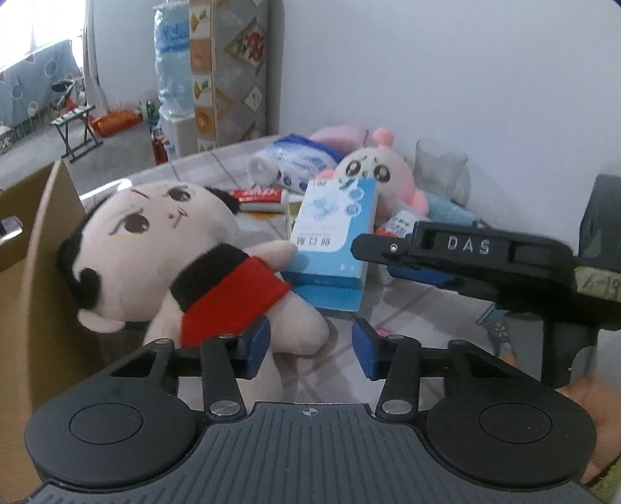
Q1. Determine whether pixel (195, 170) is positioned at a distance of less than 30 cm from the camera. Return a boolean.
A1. False

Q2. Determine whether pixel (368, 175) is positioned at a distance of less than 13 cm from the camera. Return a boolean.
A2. False

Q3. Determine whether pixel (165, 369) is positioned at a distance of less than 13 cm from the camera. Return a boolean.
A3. True

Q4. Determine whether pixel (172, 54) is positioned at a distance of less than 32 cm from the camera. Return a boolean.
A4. False

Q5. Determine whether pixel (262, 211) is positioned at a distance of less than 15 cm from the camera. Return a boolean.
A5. False

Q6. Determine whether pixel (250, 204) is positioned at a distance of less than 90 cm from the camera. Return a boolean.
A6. True

